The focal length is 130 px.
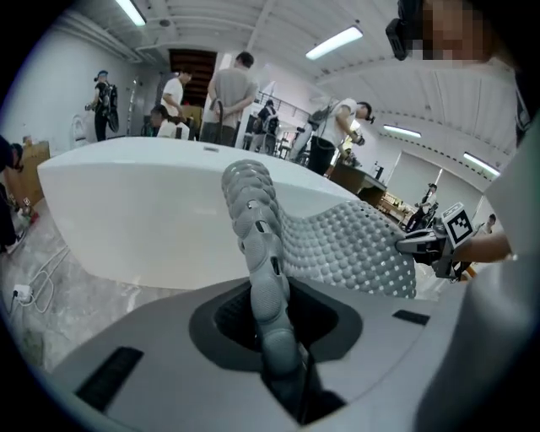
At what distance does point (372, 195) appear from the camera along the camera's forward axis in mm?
1637

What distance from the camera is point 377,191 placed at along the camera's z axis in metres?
1.57

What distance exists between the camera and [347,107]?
890mm

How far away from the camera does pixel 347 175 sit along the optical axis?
1.35m

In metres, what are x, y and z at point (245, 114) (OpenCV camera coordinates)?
(-0.594, -2.204, 2.370)

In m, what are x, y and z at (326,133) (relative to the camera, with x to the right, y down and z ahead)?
(0.539, -0.789, 1.078)

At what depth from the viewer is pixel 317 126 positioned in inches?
43.55

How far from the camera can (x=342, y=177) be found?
1.41 m

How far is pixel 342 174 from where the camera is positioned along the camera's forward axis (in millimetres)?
1402

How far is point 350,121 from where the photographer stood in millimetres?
970

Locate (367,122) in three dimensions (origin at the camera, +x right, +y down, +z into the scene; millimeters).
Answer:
(3479, -3334, 3409)

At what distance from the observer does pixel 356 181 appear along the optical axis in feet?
4.08
